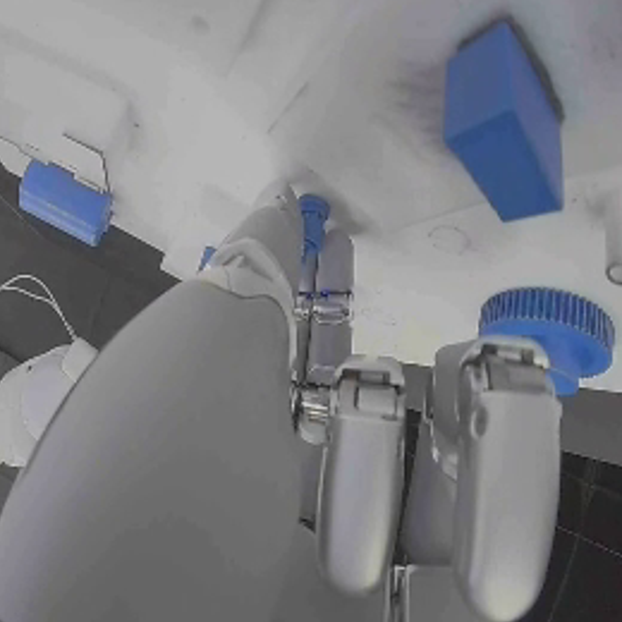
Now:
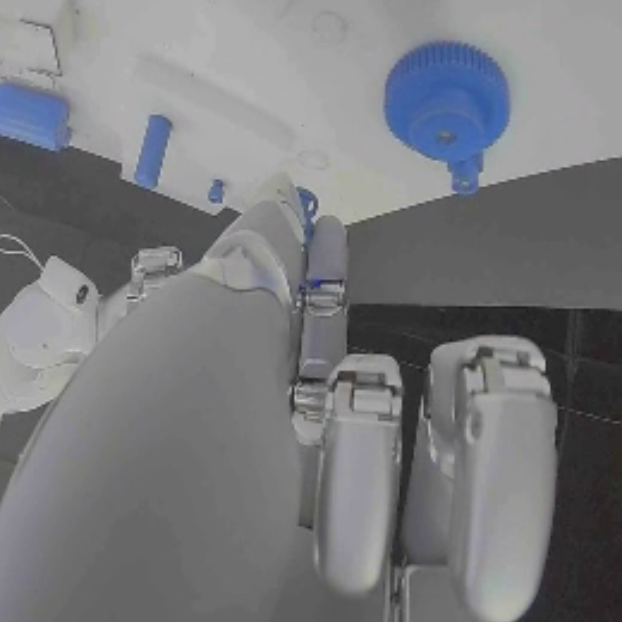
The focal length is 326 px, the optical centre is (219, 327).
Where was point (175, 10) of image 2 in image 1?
[266, 164]
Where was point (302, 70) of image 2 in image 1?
[400, 259]
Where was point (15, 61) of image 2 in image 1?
[54, 153]
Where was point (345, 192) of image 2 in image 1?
[403, 344]
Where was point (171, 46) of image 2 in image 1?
[249, 192]
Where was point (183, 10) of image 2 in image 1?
[276, 168]
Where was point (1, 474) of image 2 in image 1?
out of view
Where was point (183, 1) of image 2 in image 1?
[279, 159]
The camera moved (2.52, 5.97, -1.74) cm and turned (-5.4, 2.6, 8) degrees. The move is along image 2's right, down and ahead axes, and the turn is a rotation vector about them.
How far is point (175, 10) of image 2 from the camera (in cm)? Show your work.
Same point in image 1: (266, 164)
Lens distortion: too large to triangulate
Depth ≈ 12.6 cm
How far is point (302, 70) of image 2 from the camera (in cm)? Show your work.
Same point in image 1: (400, 259)
Lens distortion: too large to triangulate
Depth ≈ 14.5 cm
